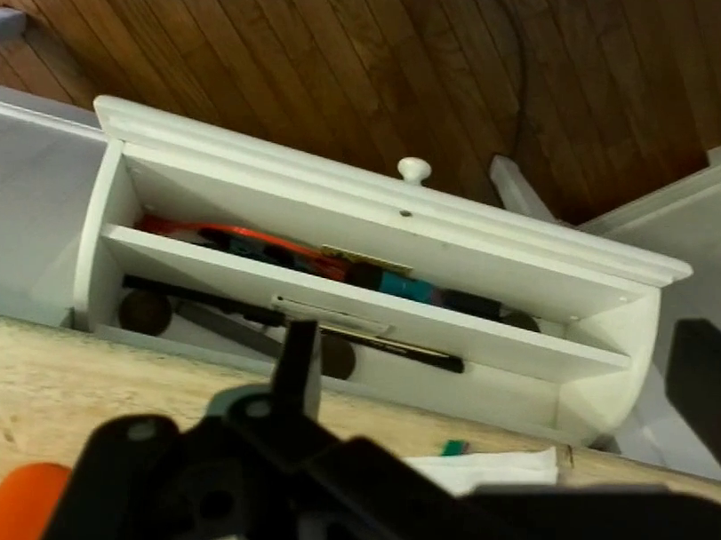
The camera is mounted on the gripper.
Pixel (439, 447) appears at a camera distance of 484 mm.
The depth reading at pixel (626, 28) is 1300 mm.
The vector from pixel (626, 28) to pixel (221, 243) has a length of 1057 mm.
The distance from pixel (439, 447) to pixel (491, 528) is 422 mm.
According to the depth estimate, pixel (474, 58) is 1312 mm from the camera.
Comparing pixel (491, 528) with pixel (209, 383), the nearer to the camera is pixel (491, 528).
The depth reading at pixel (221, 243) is 622 mm.
